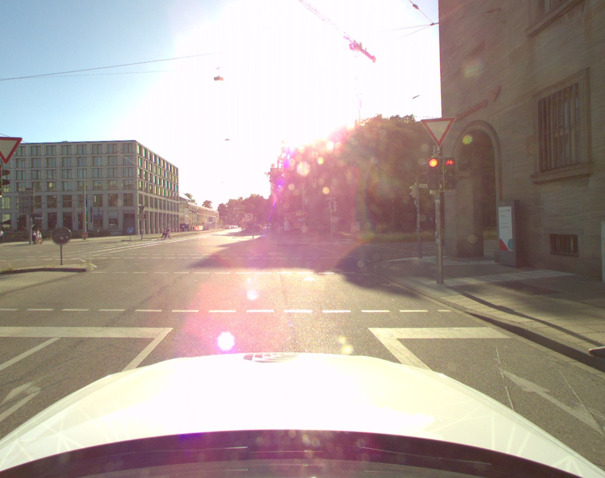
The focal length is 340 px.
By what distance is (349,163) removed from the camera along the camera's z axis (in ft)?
165

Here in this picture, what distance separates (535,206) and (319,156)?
35.6 m

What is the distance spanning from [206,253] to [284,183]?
3223 centimetres

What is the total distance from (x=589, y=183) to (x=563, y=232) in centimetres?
136

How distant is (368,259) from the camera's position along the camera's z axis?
15.6 m

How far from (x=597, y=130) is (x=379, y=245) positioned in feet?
48.7

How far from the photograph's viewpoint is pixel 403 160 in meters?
44.2

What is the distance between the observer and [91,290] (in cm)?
779

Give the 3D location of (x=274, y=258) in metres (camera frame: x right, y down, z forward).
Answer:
(-1.46, 0.92, 16.05)

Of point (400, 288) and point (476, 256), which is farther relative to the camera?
point (476, 256)

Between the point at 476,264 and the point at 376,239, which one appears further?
the point at 376,239

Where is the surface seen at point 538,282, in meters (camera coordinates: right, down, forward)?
(5.29, 0.95, 8.43)

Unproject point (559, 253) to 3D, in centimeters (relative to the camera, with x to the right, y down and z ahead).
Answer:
(658, 36, 964)

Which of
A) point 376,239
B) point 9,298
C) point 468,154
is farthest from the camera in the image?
point 376,239

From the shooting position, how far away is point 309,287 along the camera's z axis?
8796mm

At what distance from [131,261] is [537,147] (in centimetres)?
1516

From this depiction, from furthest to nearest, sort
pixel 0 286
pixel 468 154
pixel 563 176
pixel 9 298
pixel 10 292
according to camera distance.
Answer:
1. pixel 468 154
2. pixel 563 176
3. pixel 0 286
4. pixel 10 292
5. pixel 9 298

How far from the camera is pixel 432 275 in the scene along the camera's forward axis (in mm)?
10337

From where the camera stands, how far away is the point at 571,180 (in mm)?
9091

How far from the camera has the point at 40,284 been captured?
8480 millimetres

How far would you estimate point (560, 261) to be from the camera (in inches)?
375

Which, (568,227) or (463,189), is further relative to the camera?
(463,189)

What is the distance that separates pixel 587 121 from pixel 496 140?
3.11m
